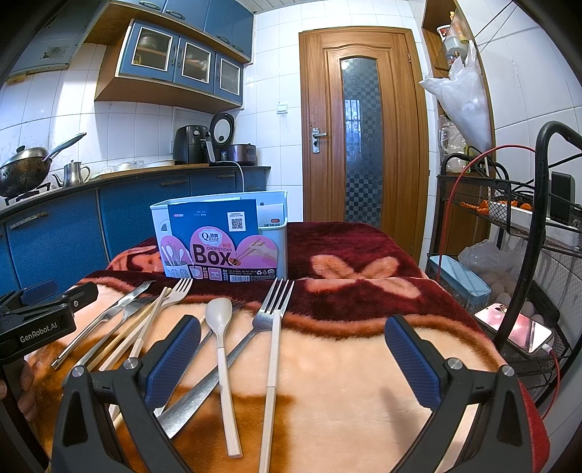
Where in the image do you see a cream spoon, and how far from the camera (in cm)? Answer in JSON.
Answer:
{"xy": [219, 349], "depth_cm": 15.4}

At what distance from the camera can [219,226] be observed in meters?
0.254

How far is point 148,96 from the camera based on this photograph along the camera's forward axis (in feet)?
2.892

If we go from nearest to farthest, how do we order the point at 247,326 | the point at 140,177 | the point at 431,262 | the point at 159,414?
the point at 159,414
the point at 247,326
the point at 431,262
the point at 140,177

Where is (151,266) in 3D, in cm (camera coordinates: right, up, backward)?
(-25.6, -2.5, -34.8)

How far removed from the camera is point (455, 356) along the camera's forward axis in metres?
0.133

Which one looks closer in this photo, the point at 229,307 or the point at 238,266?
the point at 229,307

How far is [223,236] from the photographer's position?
0.840 feet

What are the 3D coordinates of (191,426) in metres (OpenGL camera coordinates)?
(-0.061, -0.105, -0.094)

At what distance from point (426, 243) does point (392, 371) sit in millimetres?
1459

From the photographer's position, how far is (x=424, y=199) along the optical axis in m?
1.247

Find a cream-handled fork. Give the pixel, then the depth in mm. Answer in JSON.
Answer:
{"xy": [274, 327], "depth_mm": 186}

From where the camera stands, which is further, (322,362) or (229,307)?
(229,307)

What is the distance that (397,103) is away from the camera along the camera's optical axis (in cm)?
109.3

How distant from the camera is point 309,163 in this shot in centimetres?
143.9

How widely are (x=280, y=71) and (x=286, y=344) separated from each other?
5.937 feet

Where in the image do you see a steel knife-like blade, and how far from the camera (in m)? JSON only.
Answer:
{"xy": [189, 399], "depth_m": 0.113}

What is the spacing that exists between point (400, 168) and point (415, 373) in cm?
147.0

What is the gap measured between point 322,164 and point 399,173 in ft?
1.697

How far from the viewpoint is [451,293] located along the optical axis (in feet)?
1.210
